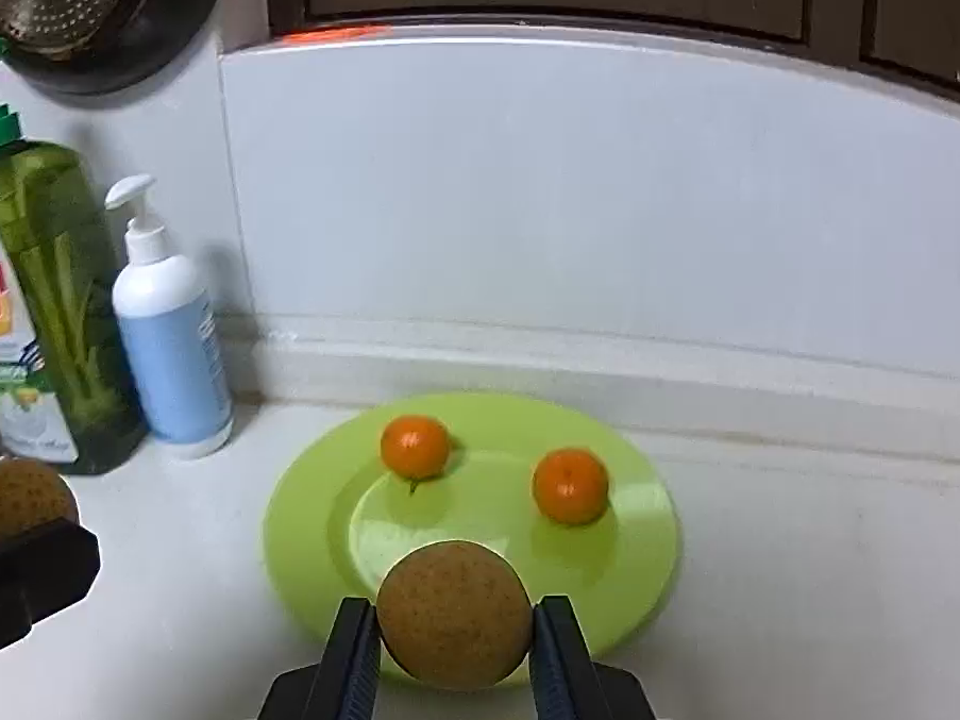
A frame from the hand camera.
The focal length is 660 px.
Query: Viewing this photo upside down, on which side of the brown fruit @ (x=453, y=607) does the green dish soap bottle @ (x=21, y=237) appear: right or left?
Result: Right
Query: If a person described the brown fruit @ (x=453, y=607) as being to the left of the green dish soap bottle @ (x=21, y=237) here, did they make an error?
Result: Yes
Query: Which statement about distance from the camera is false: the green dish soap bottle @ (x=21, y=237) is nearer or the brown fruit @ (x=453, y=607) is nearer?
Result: The green dish soap bottle is nearer
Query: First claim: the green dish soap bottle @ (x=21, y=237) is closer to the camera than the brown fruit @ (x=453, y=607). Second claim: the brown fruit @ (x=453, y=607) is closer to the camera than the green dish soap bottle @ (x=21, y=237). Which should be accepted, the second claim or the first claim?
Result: The second claim
